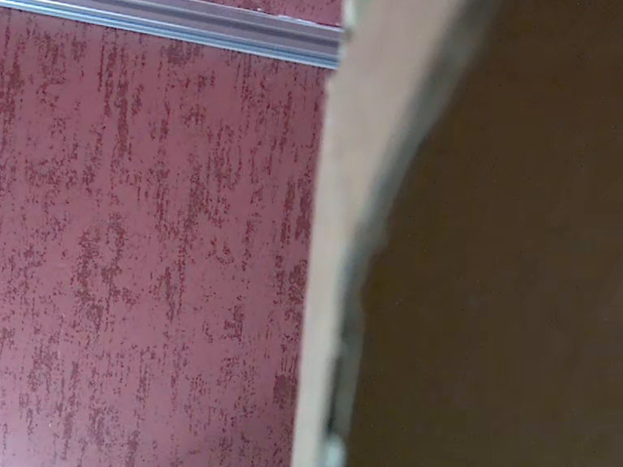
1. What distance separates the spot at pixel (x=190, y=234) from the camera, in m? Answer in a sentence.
The spot at pixel (x=190, y=234) lies at roughly 0.696 m from the camera.
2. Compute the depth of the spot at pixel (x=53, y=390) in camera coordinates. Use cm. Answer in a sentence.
In this image, the depth of the spot at pixel (x=53, y=390) is roughly 64.3 cm.
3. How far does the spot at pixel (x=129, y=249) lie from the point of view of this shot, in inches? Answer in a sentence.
From the lens, the spot at pixel (x=129, y=249) is about 26.7 in away.
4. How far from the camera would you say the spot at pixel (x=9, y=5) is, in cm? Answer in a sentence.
From the lens, the spot at pixel (x=9, y=5) is about 66.8 cm away.
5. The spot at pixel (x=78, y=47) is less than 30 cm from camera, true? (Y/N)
N
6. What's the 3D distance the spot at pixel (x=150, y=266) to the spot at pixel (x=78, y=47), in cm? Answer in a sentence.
Between the spot at pixel (x=150, y=266) and the spot at pixel (x=78, y=47), the distance is 26.3 cm.
